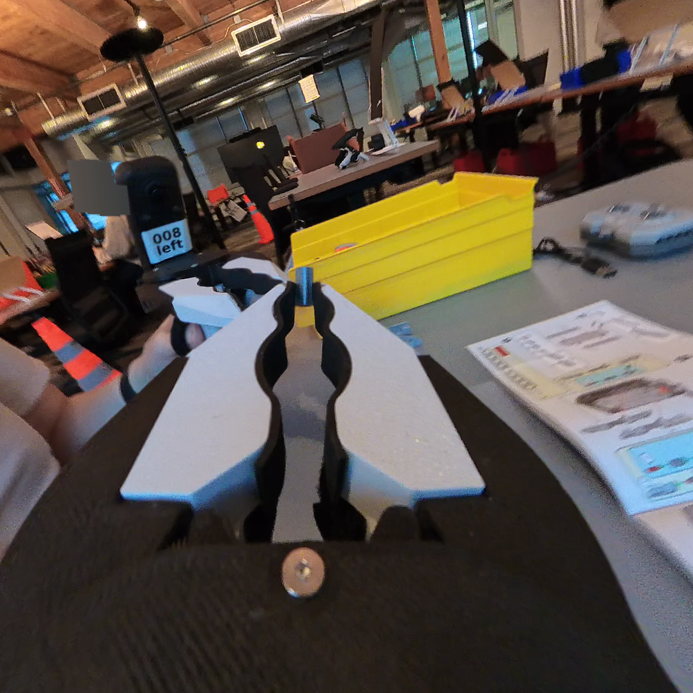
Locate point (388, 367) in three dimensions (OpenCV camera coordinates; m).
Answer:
(0.010, 0.005, 0.093)

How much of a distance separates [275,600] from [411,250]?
1.298ft

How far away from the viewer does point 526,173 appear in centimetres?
343.2

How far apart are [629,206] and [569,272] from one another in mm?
97

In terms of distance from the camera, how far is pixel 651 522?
19.0 cm

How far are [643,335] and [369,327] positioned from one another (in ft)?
0.94

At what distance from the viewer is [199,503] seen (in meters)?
0.06

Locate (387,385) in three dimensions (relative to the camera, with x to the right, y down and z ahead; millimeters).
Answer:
(9, 8, 89)

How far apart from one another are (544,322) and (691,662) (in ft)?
0.81

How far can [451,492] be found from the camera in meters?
0.07

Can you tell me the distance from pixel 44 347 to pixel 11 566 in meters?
2.89

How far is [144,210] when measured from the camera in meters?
0.26

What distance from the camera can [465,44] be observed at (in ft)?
8.38

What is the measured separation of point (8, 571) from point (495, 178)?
0.54m

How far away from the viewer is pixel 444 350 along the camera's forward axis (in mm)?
364

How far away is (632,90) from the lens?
193.8cm

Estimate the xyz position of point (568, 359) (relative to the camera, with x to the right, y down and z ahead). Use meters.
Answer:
(0.165, 0.007, 0.299)

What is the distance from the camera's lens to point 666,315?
1.035 feet
